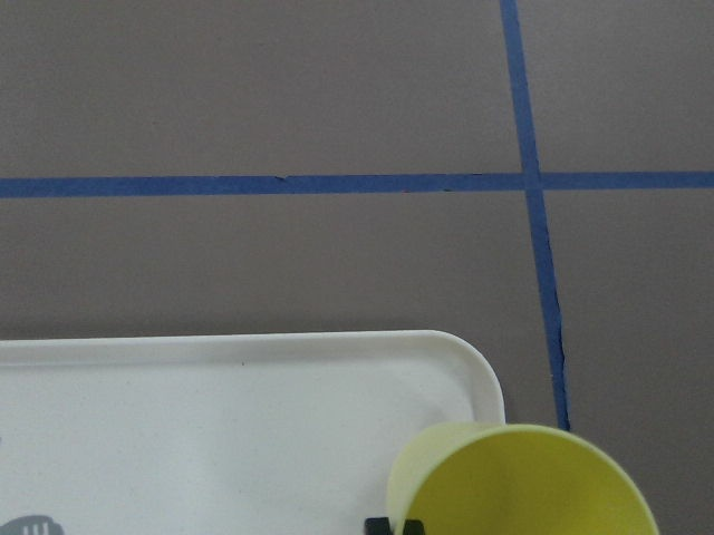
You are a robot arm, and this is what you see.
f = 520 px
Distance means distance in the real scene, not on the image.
1. Measure point (7, 128) to point (41, 132), straight line. Roughly is fine.
16 mm
2. What's the range from the camera to point (106, 190)? Roughly is fine.
248 mm
3. Camera distance of point (204, 47)? Roughly is fine.
271 mm
4. i need the depth for point (7, 128)
Roughly is fine.
249 mm
5. How far is point (41, 132) from me, looking through this camera? Roughly is fine.
251 mm
6. Report the depth value at point (181, 18). Roughly is fine.
273 mm
